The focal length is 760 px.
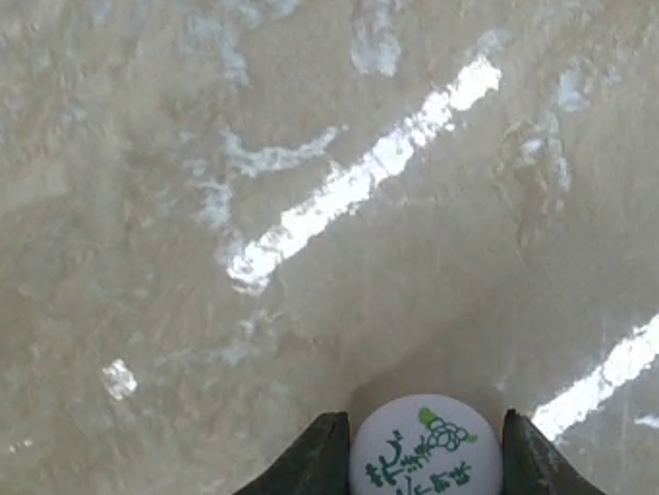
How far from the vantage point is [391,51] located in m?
0.153

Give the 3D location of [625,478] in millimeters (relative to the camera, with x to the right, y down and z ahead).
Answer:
(61, 48, 147)

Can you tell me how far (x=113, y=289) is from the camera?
0.158 m

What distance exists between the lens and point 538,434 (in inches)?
4.98

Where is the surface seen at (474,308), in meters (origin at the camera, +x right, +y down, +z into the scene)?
(0.029, 0.012, 0.151)

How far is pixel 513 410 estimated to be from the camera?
149 millimetres

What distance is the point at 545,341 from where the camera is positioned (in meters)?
0.149

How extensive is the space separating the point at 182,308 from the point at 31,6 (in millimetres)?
64

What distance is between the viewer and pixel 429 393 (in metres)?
0.152

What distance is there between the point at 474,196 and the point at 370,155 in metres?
0.022

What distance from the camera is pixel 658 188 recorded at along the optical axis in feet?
0.484

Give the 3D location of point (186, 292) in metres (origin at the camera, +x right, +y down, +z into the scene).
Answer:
(-0.028, 0.009, 0.157)

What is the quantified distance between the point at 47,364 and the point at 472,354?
3.37 inches

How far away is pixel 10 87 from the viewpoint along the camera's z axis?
0.161m

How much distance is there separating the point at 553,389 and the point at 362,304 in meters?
0.043

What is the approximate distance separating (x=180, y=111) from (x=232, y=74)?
0.041 ft

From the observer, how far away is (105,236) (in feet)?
0.521

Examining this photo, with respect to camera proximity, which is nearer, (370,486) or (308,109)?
(370,486)

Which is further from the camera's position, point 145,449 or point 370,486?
point 145,449

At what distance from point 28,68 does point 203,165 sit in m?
0.038
